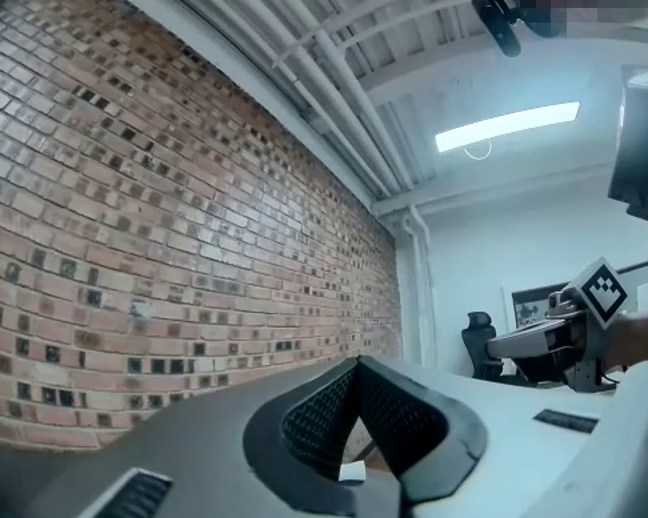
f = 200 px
Determine whether the surface at column 479, row 220 is positioned at a distance of less than 3.6 ft from the camera.

no

The surface at column 451, row 181 farther than the surface at column 443, row 388 by? Reply in plain English.

Estimated 5.8 ft.

At what distance from the camera does the surface at column 220, row 296 appear? Reply in plain English.

It's 2.5 ft away.

